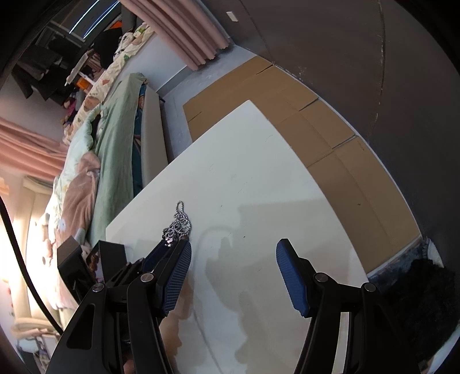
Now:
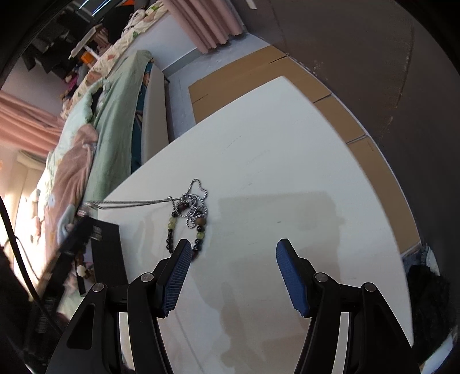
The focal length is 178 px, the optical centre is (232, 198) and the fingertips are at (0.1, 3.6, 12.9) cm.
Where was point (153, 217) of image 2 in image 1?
[154, 235]
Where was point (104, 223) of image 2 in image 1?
[111, 244]
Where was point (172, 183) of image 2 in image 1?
[171, 202]
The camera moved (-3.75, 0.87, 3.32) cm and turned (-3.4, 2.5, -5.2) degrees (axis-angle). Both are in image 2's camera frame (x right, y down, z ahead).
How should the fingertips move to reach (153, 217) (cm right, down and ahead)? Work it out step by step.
In image 1: (154, 235)
Lens distortion: too large to triangulate
Depth by eye ≈ 22.9 cm
Right of the camera ≈ -11.1 cm
Down from the camera ≈ 2.7 cm
From the fingertips = (right, down, depth) - fingertips = (-11.1, 2.7, 22.9) - (0.1, 3.6, 12.9) = (-11.2, -0.9, 10.0) cm
Would closing now pinch that exact spot? no
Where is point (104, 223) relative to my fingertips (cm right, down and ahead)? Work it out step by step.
In image 1: (111, 244)
Lens distortion: too large to triangulate
Depth by eye ≈ 23.6 cm
Right of the camera ≈ -21.2 cm
Down from the camera ≈ 4.1 cm
From the fingertips = (right, down, depth) - fingertips = (-21.2, 4.1, 23.6) - (0.1, 3.6, 12.9) = (-21.3, 0.5, 10.7) cm
Would closing now pinch that exact spot? no
